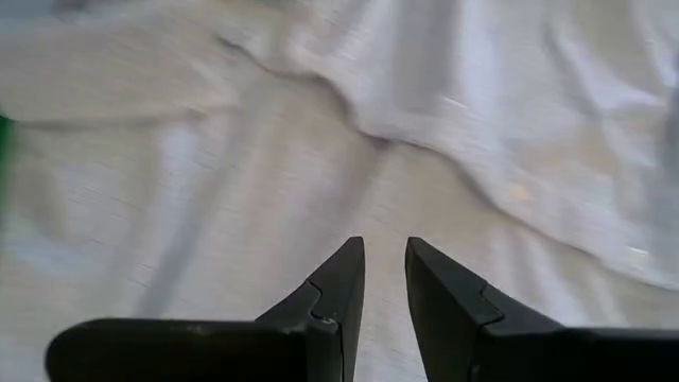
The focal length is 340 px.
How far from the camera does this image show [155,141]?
18.7 cm

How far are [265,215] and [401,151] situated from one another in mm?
88

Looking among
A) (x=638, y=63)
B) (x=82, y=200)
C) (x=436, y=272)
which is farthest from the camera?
(x=638, y=63)

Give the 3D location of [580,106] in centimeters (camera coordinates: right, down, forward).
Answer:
(16.2, -6.0, 23.1)

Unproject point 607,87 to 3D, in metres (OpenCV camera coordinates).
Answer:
(0.184, -0.075, 0.236)

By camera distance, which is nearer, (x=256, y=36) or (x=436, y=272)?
(x=436, y=272)

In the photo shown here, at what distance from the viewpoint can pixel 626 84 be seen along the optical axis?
23.9 centimetres

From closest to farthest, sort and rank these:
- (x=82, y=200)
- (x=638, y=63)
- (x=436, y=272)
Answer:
(x=436, y=272) < (x=82, y=200) < (x=638, y=63)

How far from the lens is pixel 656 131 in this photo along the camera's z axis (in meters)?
0.237

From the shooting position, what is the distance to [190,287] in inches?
7.08

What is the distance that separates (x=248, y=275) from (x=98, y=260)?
74 mm

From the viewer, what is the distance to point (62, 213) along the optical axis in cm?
17.1

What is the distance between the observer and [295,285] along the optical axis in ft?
0.621

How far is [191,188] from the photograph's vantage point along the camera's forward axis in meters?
0.187

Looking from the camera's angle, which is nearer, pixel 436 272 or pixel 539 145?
pixel 436 272

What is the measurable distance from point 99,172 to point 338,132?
132 mm

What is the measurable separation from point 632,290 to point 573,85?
0.140 meters

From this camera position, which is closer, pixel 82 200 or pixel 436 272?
pixel 436 272

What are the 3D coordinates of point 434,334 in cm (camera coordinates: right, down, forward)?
(2.1, 3.2, 7.8)

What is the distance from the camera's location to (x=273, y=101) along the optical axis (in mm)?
201

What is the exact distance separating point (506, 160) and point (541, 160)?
26 millimetres

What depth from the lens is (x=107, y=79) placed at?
0.614ft

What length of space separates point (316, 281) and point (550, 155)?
0.209 m
